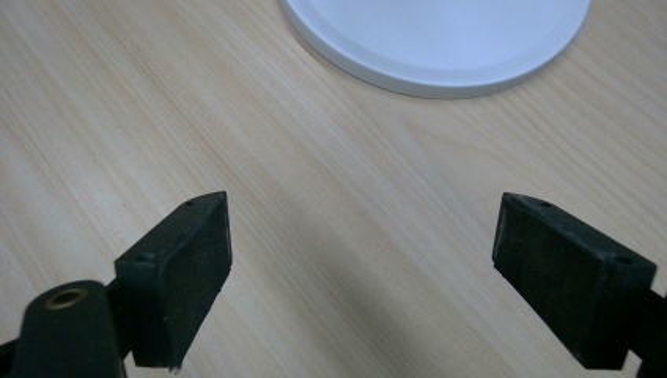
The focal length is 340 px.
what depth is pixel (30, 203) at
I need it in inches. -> 6.7in
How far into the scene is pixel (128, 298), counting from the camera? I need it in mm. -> 65mm
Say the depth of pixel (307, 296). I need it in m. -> 0.165m
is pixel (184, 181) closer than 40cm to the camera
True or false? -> true
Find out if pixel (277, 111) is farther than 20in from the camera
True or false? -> false
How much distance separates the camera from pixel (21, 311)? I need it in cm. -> 15.6cm
